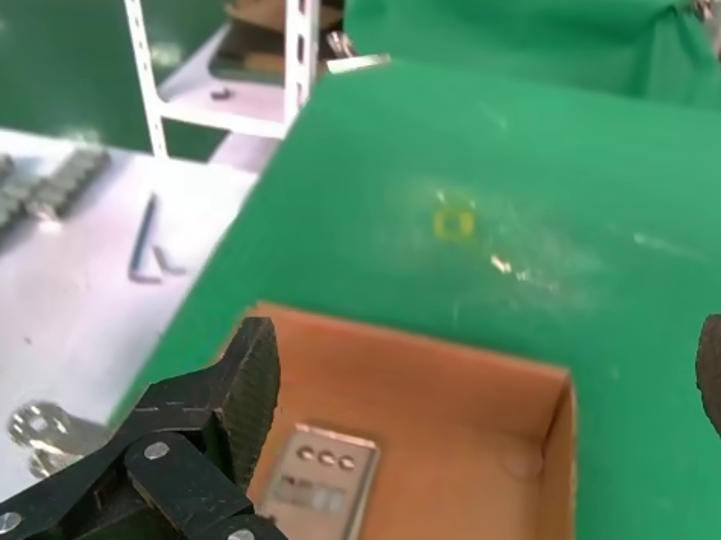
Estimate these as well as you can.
Taking depth into account, what's the distance between the box near (554, 437) and the surface at (84, 21)? Report lengths in inches.
95.1

How far is the surface at (26, 316) to the surface at (617, 422)? Report lengths in inches.
18.4

From where this photo was taken, how far away is the box near (554, 437)? Report lengths in inches.
13.2

How far away does the surface at (287, 199) sit from the point where this was shot? Report lengths in inches.
20.6

What's the difference between how far the surface at (26, 316) is and how far the surface at (466, 498) is from the camera? Report lengths in inches.
9.3

Please determine whether the surface at (84, 21) is closer to the camera than the surface at (550, 76). Return a boolean.
False

Which of these two is further from the camera: the surface at (192, 522), the surface at (617, 422)?
surface at (617, 422)

